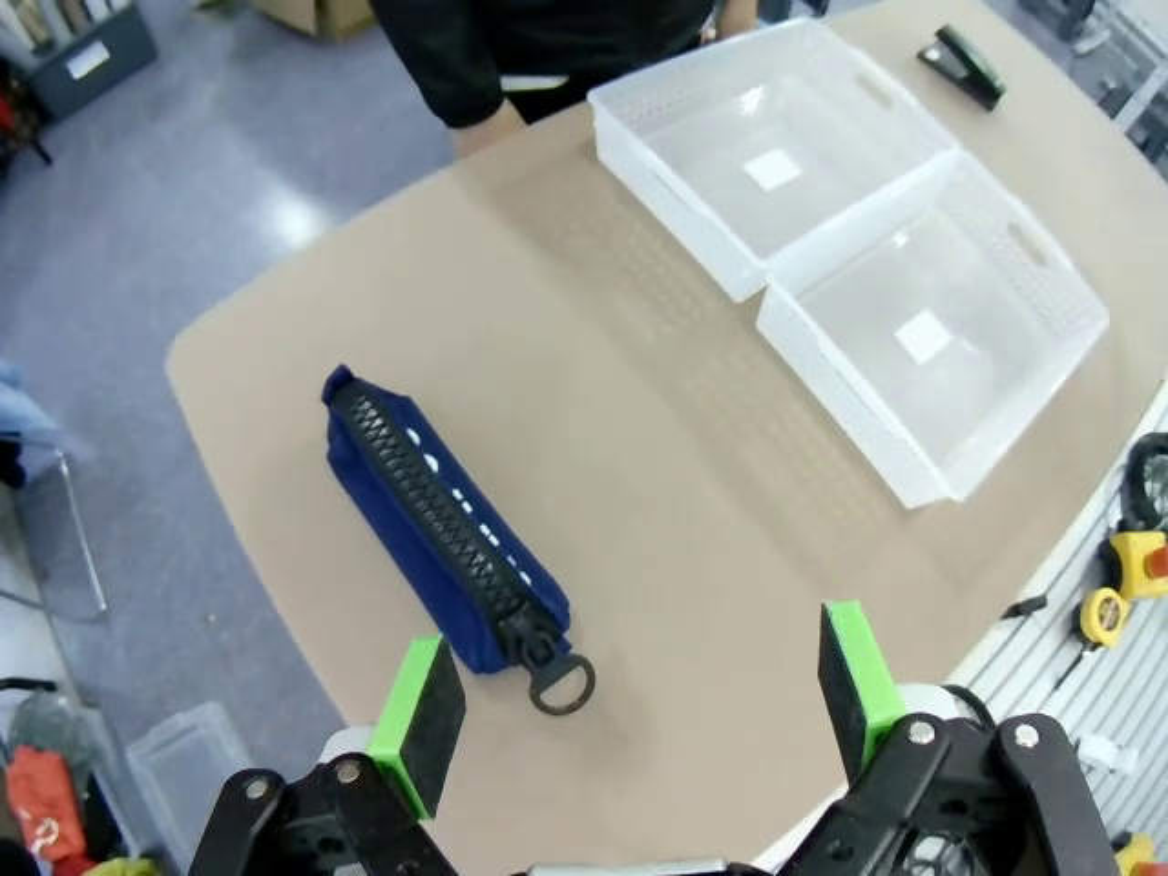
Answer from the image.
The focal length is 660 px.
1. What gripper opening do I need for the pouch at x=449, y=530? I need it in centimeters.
7.8 centimeters
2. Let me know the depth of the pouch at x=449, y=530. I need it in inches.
14.2 inches
